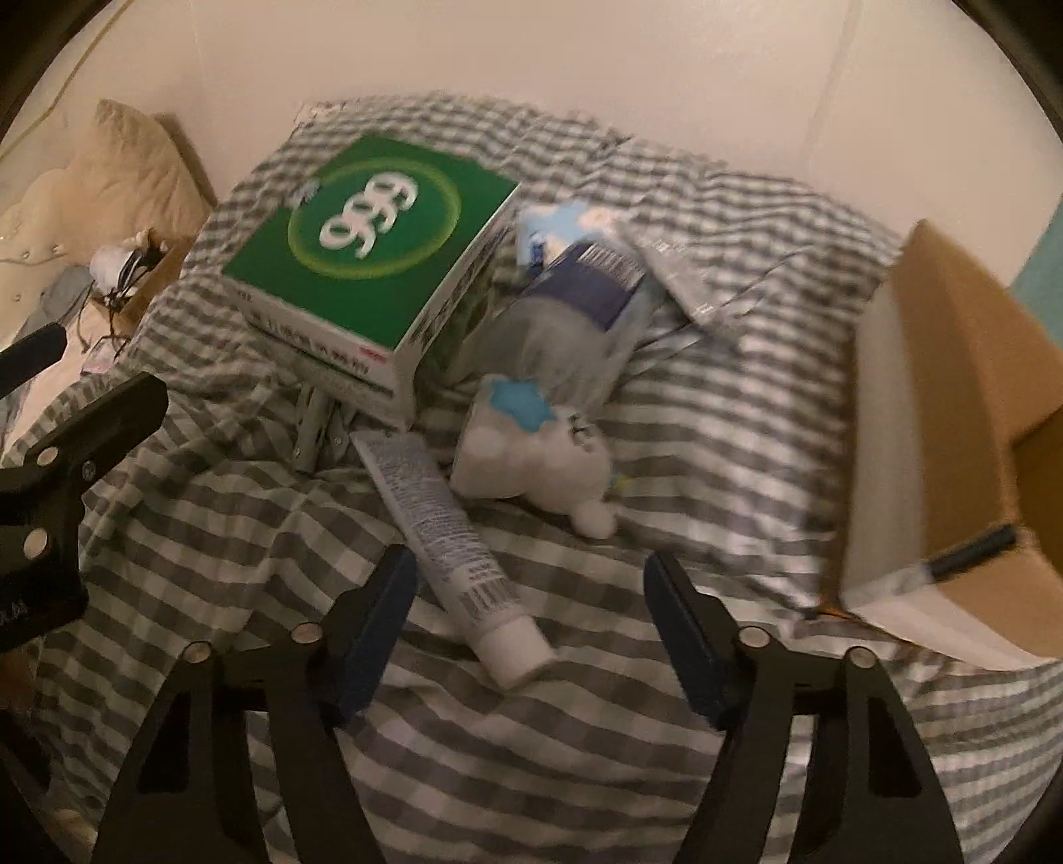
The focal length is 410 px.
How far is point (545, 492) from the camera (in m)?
0.14
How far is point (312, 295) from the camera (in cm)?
10.1
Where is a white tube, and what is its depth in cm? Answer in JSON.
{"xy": [478, 595], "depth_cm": 11.1}
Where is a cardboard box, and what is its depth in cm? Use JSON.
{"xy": [356, 274], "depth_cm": 10.5}
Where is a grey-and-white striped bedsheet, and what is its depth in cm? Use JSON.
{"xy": [204, 538], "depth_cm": 11.8}
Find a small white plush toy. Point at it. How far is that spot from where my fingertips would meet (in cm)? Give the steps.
Where the fingertips would meet: at (535, 557), depth ≈ 12.9 cm
Small white plush toy: at (522, 445), depth ≈ 13.3 cm
Ahead = object depth − fingertip depth = 13.3 − 12.9 = 0.4 cm
Right of the fingertips ≈ -0.4 cm
Down from the fingertips ≈ -3.6 cm
Straight-line distance = √(ahead² + right² + down²) = √(0.4² + (-0.4)² + (-3.6)²) = 3.6 cm
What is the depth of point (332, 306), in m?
0.10
